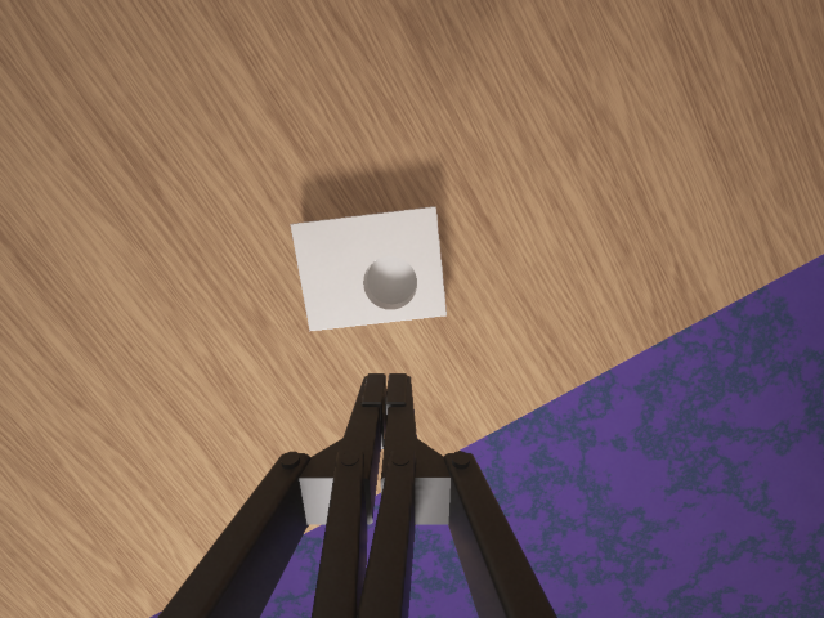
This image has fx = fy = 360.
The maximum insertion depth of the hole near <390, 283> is 19 mm.
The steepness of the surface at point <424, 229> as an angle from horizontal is 0 degrees.
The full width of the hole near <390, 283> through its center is 35 mm.
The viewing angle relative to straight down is 12 degrees.
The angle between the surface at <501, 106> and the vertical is 90 degrees.
